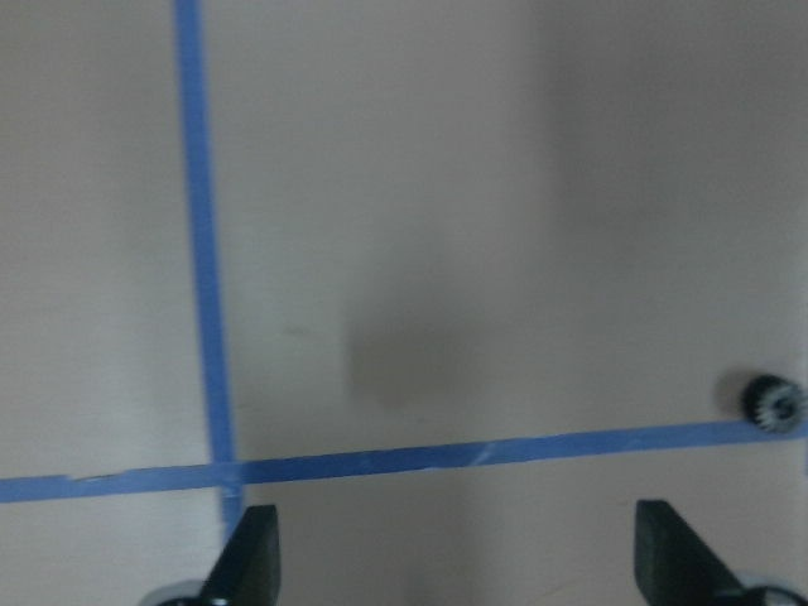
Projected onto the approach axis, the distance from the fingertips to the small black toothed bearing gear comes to 0.080 m.
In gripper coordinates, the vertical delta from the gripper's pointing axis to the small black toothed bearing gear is 0.009 m up.
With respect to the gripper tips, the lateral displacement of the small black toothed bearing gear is 0.137 m to the right.
